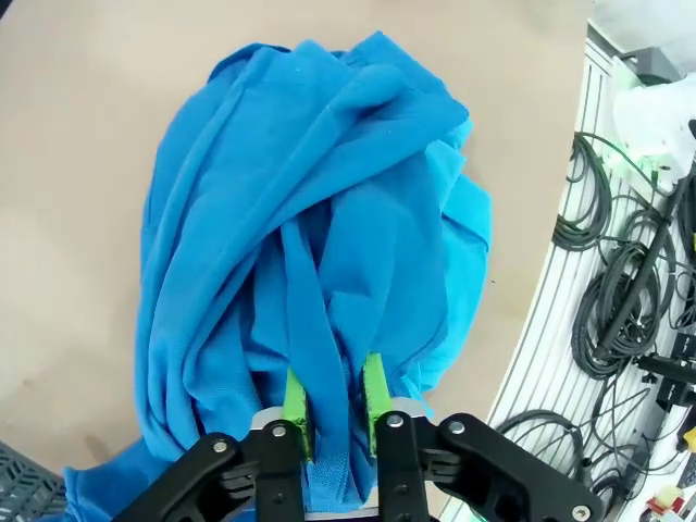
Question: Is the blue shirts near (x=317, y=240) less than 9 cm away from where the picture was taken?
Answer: Nope.

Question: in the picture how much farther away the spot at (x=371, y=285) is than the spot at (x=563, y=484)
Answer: 8.3 cm.

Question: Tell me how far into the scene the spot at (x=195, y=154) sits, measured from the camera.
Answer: 20.4 cm.

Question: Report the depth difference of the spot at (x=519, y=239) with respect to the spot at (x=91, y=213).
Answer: 8.5 cm.

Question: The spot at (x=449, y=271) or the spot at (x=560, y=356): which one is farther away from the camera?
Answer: The spot at (x=560, y=356).

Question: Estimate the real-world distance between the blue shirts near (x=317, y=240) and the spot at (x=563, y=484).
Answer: 13.1 cm.

